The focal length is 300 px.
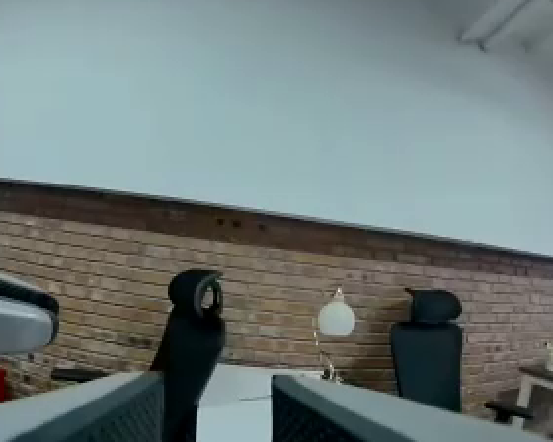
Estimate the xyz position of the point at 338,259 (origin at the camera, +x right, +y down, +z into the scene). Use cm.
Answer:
(29.8, 18.1, 143.1)

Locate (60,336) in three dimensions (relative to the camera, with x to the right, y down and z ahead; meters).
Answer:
(-0.952, 0.526, 1.069)

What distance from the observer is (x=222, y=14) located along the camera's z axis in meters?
1.339

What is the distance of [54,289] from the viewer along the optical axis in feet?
3.601

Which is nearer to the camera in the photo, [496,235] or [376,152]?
[376,152]

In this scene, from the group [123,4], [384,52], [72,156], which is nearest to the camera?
[72,156]

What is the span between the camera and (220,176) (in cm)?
121.7

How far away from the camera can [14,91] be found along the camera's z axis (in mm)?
1042

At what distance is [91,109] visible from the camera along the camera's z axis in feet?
3.686

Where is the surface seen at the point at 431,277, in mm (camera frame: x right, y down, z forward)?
(835, 293, 1549)

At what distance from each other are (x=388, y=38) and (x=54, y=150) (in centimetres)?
184.6

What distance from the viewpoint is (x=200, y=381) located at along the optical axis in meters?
0.765

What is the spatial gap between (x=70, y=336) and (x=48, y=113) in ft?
3.395

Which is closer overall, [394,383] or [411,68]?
[394,383]

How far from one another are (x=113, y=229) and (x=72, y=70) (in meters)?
0.804

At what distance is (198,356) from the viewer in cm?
80.8

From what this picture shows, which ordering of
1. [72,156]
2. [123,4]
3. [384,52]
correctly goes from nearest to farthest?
[72,156] < [123,4] < [384,52]

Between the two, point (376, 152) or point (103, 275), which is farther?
point (376, 152)

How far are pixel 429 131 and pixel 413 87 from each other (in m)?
0.258

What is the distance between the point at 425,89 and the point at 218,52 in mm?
1143

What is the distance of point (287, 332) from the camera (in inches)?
51.85

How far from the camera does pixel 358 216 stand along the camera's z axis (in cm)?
134.2

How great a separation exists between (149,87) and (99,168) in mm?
431
